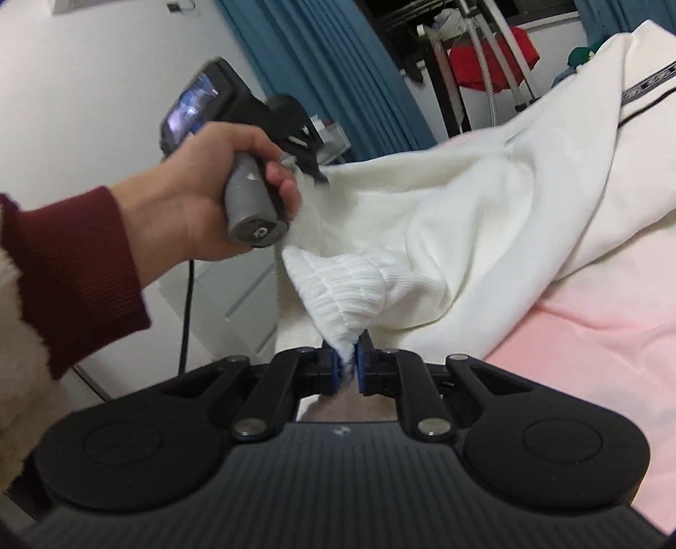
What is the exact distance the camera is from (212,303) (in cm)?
99.5

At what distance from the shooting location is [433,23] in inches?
61.57

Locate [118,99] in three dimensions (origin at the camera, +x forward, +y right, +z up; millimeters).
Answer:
(1003, -1022, 719)

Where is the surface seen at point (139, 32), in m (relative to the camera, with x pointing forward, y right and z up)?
(1.029, -1.066, 1.176)

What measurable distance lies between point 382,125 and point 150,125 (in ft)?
3.929

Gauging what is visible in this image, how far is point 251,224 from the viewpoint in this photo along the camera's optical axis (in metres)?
0.178

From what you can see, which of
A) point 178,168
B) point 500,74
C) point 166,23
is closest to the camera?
point 178,168

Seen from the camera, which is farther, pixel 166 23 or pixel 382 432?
pixel 166 23

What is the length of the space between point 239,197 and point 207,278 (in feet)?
2.999

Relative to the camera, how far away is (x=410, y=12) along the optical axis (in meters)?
1.435

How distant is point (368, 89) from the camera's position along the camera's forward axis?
152.0 cm

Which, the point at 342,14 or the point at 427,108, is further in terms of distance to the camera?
the point at 427,108

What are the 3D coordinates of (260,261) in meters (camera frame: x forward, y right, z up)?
(1.169, -0.325, -0.009)

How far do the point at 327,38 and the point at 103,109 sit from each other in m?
1.187

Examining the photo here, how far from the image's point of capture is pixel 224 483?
4.0 cm

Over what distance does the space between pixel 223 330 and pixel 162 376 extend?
408 millimetres

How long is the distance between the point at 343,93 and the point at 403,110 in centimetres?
34.8

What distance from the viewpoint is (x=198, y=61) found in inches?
52.27

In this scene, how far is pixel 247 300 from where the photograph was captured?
1.107 meters

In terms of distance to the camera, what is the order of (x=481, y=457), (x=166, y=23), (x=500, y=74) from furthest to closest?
(x=166, y=23) → (x=500, y=74) → (x=481, y=457)

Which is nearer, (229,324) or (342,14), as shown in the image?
(229,324)

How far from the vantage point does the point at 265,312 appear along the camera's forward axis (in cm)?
115.9

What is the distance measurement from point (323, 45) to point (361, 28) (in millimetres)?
247
